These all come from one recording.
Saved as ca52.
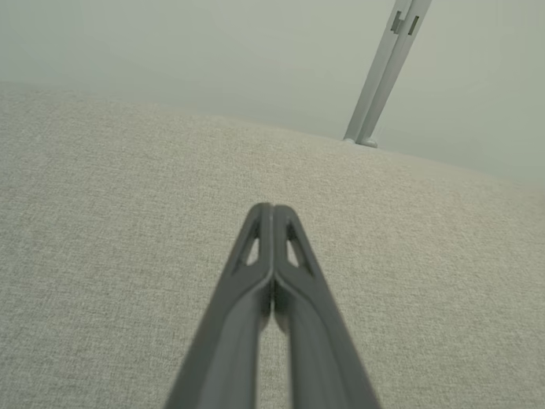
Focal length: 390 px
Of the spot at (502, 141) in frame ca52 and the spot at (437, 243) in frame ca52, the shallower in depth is the spot at (437, 243) in frame ca52.
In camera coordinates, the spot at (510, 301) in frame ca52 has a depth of 30 centimeters.
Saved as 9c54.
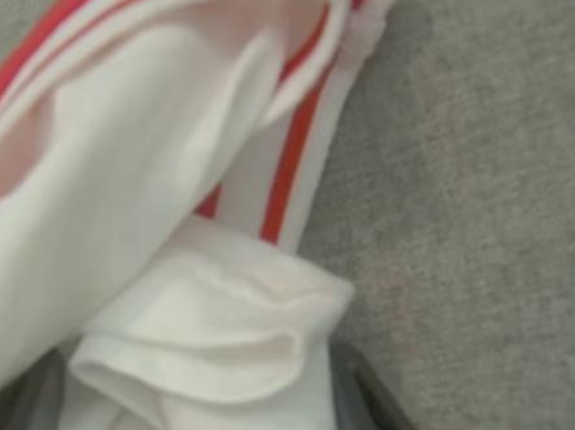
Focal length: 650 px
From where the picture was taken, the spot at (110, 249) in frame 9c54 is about 8 centimeters away.
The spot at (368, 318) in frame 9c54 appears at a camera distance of 9 centimeters.
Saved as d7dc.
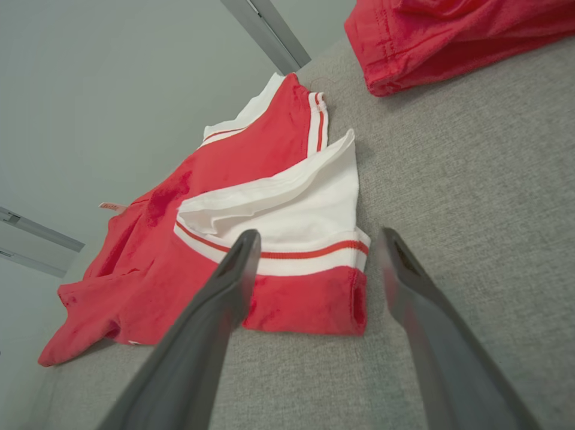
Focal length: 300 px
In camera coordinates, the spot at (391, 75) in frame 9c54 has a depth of 11 centimeters.
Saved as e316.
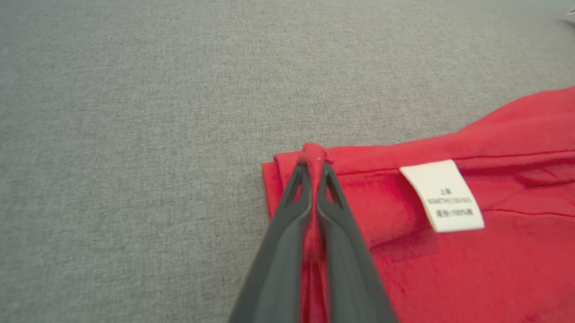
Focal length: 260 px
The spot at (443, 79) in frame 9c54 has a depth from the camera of 11 centimeters.
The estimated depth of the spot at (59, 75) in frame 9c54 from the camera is 8 centimeters.
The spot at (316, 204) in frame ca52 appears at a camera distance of 34 centimeters.
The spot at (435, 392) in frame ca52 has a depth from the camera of 22 centimeters.
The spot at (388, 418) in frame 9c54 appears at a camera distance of 8 centimeters.
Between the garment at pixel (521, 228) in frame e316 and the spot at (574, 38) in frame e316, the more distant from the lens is the spot at (574, 38) in frame e316.
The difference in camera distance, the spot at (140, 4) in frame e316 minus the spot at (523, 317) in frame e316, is 12 centimeters.
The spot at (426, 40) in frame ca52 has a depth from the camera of 71 centimeters.
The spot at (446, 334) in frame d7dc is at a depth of 6 centimeters.
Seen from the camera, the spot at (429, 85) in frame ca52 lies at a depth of 76 centimeters.
